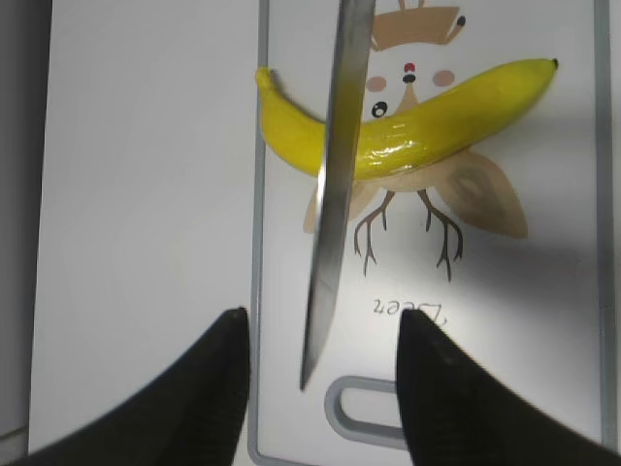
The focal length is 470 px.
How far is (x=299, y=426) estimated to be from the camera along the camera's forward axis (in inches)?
12.84

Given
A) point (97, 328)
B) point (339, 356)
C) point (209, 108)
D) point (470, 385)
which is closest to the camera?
point (470, 385)

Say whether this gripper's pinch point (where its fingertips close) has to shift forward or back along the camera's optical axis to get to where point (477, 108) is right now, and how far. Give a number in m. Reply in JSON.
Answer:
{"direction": "forward", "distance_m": 0.146}

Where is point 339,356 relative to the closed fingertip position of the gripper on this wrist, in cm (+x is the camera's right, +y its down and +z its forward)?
(1.5, 6.0, 19.9)

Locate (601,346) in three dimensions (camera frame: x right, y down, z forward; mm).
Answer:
(161, 72, 269)

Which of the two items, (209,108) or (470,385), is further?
(209,108)

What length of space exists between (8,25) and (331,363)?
1.270 feet

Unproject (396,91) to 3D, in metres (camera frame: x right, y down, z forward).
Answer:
(0.055, -0.083, 0.313)

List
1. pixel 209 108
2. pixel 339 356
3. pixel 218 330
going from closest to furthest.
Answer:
pixel 218 330 < pixel 339 356 < pixel 209 108

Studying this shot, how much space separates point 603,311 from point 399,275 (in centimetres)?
11.5

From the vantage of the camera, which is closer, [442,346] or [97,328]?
[442,346]

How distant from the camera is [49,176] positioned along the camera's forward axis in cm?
41.4

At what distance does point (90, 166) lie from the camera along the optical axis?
40.0cm

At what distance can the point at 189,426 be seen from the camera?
0.283 feet

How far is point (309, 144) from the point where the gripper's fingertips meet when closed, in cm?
19.3

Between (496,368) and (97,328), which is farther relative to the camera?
(97,328)

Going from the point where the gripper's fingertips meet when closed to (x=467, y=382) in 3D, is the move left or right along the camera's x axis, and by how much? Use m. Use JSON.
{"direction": "right", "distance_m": 0.025}

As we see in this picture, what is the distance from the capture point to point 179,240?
0.369 metres

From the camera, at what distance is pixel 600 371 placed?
0.882ft

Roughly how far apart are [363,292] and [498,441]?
0.812 ft

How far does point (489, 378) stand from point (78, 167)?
39.9 cm

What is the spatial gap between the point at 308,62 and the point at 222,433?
27.5cm

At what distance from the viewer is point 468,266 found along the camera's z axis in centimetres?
29.4

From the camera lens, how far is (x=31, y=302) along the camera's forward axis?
0.420 m

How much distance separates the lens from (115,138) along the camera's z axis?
1.286ft

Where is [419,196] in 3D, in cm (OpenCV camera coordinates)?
(6.8, -1.4, 30.5)

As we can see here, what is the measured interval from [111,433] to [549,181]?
0.275 meters
